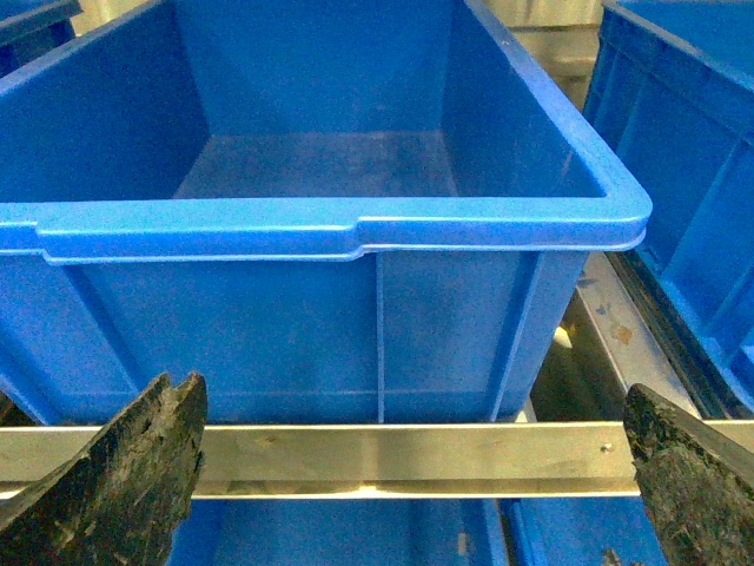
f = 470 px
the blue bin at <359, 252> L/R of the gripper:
Left.
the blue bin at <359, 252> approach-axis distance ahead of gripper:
0.083 m.
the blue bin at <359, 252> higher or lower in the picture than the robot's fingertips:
Higher.
